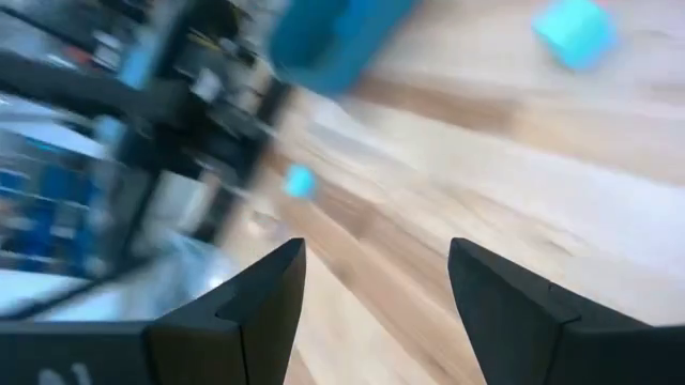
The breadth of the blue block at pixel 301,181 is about 4 centimetres.
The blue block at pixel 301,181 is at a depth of 41 centimetres.
